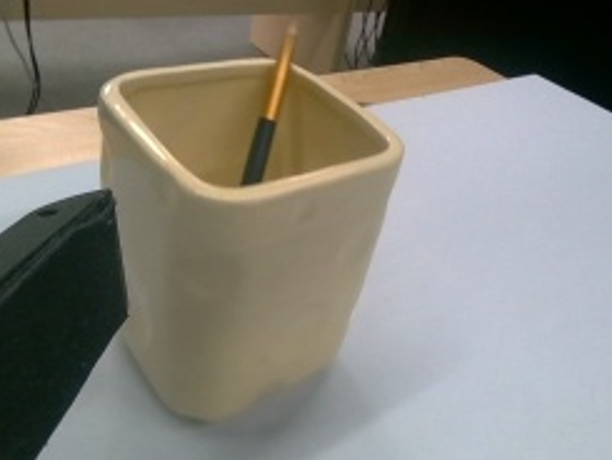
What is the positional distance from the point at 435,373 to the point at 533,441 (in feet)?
0.160

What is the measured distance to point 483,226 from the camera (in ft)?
1.154

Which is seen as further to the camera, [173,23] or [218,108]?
[173,23]

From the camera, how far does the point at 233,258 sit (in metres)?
0.156

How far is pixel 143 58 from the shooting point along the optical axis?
6.711 feet

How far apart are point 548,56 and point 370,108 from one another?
0.818 meters

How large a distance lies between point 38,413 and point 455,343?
0.739ft

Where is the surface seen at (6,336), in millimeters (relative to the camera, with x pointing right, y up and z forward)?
(-35, -12, 65)

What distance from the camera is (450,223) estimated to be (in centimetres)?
34.9

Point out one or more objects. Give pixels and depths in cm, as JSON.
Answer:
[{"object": "cup", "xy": [248, 266], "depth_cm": 15.9}, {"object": "pencil", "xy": [268, 108], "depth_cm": 21.3}]

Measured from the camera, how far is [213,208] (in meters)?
0.145

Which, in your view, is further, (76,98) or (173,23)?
(173,23)

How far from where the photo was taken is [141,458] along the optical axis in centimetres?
20.0

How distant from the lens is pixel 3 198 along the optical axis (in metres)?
0.297

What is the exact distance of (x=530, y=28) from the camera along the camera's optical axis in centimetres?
112.0

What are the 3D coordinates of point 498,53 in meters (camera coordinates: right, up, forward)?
(0.445, 0.407, 1.210)

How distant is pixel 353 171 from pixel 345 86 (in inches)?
15.70

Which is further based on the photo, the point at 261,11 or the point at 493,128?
the point at 261,11
